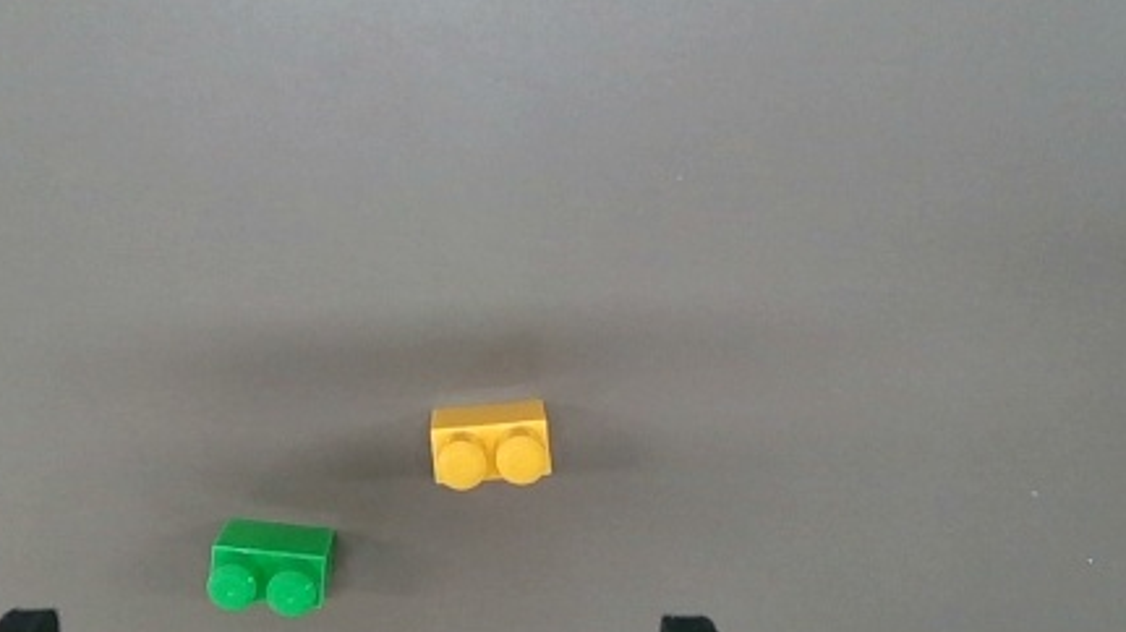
Prompt: Which way does the green brick at pixel (273, 568) slide in the picture if it's pulled toward the yellow block at pixel (495, 445), left or right?
Response: right

Prompt: Pick the item nearer the photo's right edge: the yellow block at pixel (495, 445) or the green brick at pixel (273, 568)?
Response: the yellow block

Prompt: Suppose the image is rotated 180 degrees. Which of the yellow block at pixel (495, 445) or the green brick at pixel (273, 568) would end up nearer the bottom edge?
Response: the yellow block

